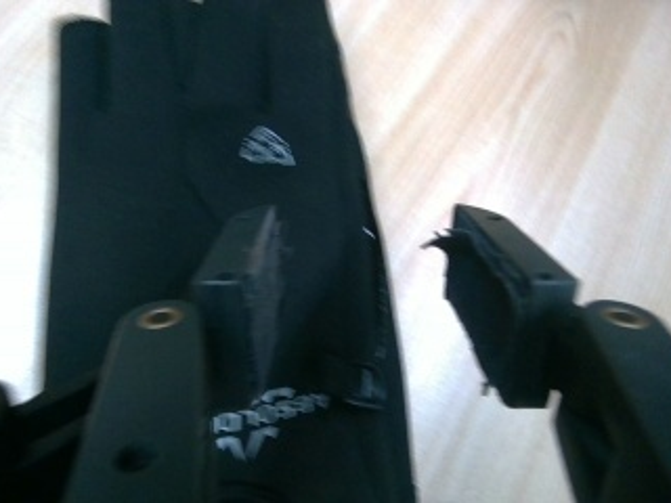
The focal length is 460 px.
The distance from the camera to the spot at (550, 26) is 21.8 centimetres.
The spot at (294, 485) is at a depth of 13.3 centimetres.
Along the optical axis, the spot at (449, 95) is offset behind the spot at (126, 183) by 3.6 centimetres.
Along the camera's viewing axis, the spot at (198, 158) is 16.8 centimetres out.
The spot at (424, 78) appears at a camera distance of 19.7 centimetres.
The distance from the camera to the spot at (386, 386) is 15.0 centimetres.
